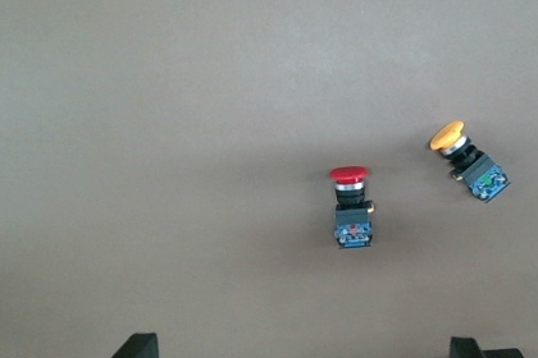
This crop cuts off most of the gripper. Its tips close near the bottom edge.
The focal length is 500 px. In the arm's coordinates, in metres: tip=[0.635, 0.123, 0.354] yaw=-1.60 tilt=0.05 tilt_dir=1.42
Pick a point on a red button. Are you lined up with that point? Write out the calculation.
Red button: at (347, 174)
Spot straight below the gripper: (344, 193)
Error right in the picture ≈ 0.002 m
Error up in the picture ≈ 0.019 m
Picture right, in the arm's axes = (cos(yaw), sin(yaw)) = (cos(-1.60), sin(-1.60)) = (-0.029, -1.000)
Picture up, in the arm's axes = (-sin(yaw), cos(yaw)) = (1.000, -0.029)
Move = error right · picture right + error up · picture up = 0.002 · (-0.029, -1.000) + 0.019 · (1.000, -0.029) = (0.019, -0.003) m
Target = tip + move = (0.635, 0.123) + (0.019, -0.003) = (0.654, 0.120) m
Distance to move = √(0.019² + (-0.003)²) = 0.019 m
Lined up (within 0.02 m)? 0.019 < 0.02, so yes
